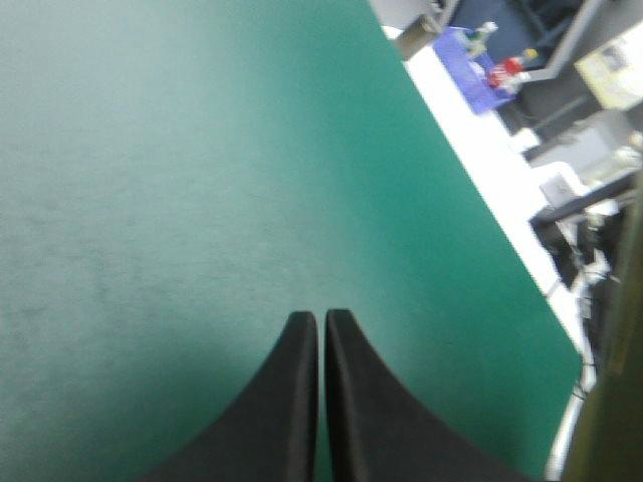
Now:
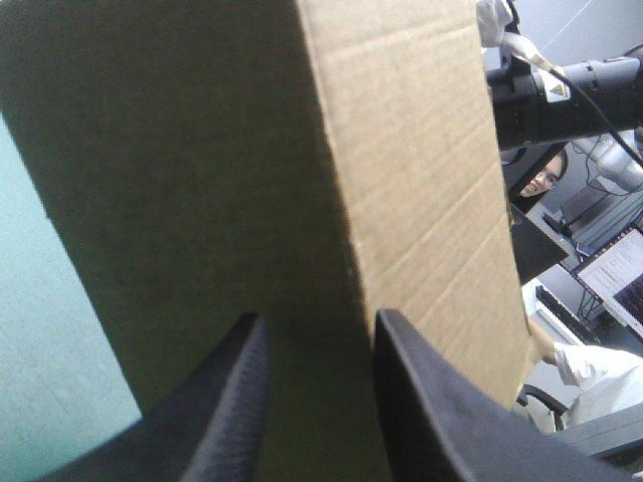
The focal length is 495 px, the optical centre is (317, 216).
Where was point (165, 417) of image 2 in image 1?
on the gripper
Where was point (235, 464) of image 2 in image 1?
on the gripper
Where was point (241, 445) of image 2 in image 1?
on the gripper
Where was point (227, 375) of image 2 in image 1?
on the gripper
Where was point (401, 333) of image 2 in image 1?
on the gripper
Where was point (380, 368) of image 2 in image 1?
on the gripper
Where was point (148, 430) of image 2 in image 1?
on the gripper
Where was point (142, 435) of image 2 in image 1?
on the gripper
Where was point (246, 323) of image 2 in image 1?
on the gripper
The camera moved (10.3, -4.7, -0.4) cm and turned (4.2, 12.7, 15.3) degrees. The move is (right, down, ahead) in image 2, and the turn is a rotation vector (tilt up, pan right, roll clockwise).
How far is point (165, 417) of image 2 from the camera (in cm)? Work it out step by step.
Match in image 1: it moves with the camera, so can't triangulate
Depth ≈ 7.4 cm
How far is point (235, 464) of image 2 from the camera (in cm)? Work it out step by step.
Match in image 1: it moves with the camera, so can't triangulate
Depth ≈ 8.0 cm
